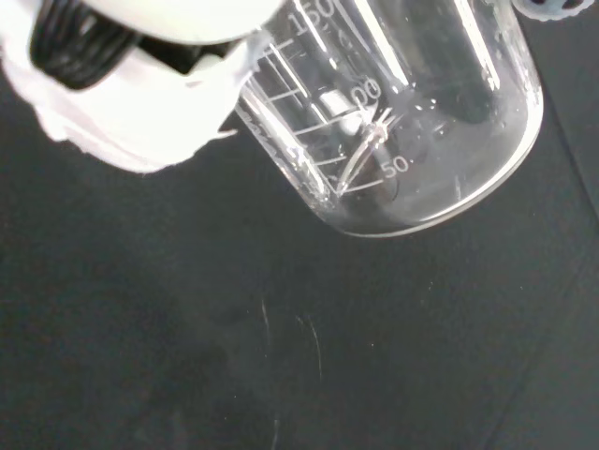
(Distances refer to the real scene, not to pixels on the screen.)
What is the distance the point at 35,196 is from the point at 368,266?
187 millimetres

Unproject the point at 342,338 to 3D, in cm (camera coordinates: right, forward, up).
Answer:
(2.3, 32.3, -6.4)

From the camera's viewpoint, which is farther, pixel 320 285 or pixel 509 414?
pixel 509 414

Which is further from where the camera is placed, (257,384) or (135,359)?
(257,384)

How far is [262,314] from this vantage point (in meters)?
0.288

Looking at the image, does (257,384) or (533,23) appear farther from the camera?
(533,23)

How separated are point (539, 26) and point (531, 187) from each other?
0.133 metres

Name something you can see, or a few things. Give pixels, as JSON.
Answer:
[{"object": "clear graduated beaker", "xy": [412, 121]}]

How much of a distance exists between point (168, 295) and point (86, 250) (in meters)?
0.042

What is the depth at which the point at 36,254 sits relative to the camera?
0.222 meters

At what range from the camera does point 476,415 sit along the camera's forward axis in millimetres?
403

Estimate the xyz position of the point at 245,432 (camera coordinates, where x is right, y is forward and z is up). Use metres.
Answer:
(-0.028, 0.281, -0.101)

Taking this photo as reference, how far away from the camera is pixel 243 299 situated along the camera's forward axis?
0.282 metres

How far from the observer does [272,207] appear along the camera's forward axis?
294 mm

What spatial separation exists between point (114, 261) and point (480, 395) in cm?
28.2

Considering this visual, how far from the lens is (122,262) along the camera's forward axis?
24.3 cm

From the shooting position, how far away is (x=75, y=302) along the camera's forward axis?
0.231 metres

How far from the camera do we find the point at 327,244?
1.041ft
